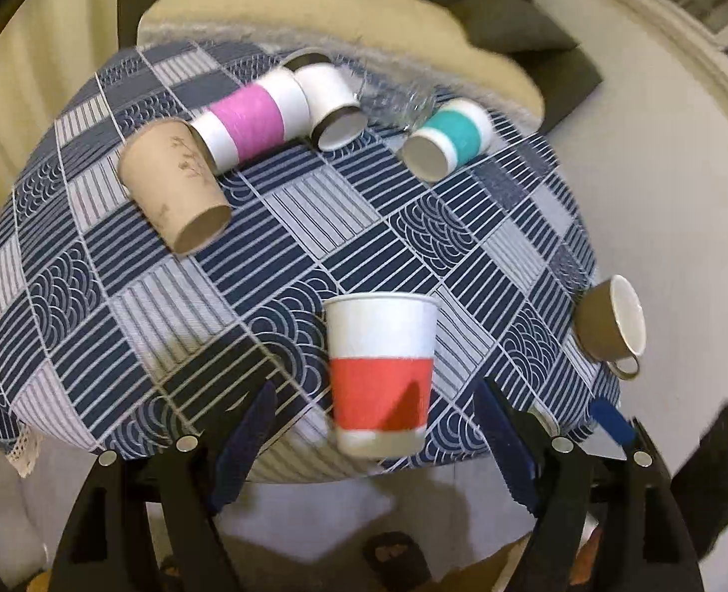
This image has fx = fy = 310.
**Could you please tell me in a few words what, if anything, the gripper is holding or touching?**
Nothing, it looks empty

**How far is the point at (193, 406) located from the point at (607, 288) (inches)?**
Straight line: 15.7 inches.

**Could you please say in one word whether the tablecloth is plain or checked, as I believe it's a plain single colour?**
Patterned

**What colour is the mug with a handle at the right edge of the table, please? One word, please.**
Brown

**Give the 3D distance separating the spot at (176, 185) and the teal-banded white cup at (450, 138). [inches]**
I'd say 9.3 inches.

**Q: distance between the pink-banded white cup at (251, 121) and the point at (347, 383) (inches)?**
About 7.9 inches, straight-line.

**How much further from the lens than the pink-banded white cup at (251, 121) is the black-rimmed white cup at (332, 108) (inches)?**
1.2 inches more distance.

